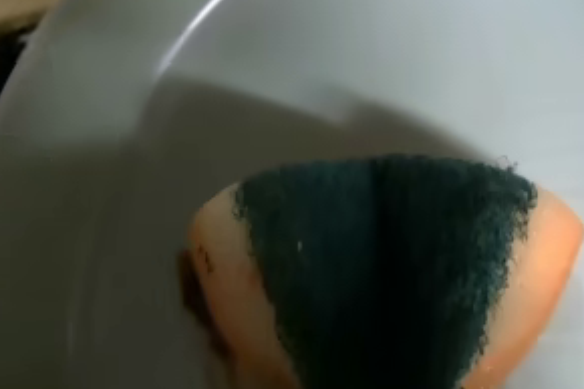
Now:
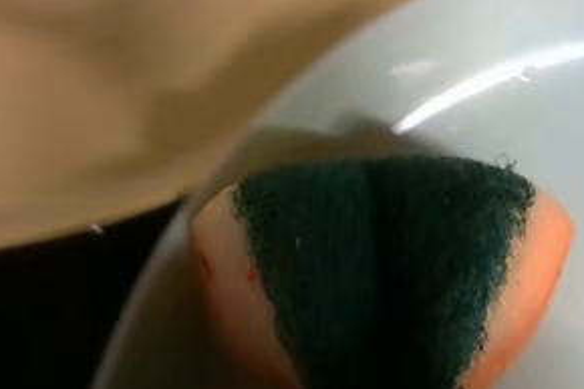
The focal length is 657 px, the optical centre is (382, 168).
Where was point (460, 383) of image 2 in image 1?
on the gripper
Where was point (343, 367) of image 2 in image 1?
on the gripper
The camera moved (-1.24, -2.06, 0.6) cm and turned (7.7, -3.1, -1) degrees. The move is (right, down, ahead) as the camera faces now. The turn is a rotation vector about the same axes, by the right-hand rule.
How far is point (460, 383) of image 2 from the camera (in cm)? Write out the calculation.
Match in image 1: it moves with the camera, so can't triangulate
Estimated depth ≈ 7.7 cm
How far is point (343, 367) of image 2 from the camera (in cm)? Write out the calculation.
Match in image 1: it moves with the camera, so can't triangulate
Estimated depth ≈ 7.5 cm
